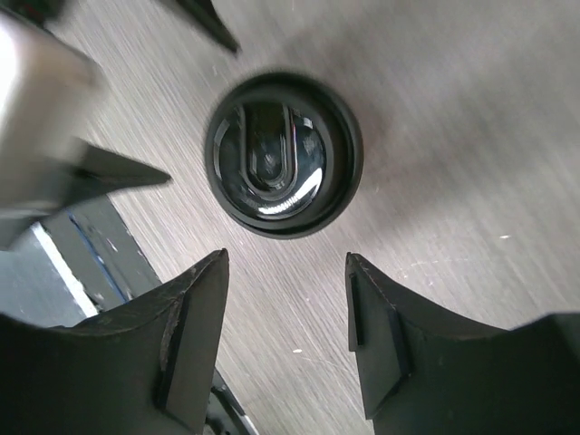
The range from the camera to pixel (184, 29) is 29 cm.
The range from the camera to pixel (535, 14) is 21 cm.
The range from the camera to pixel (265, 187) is 18 cm.
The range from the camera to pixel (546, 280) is 24 cm.
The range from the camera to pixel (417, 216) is 26 cm.
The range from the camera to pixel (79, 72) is 7 cm.
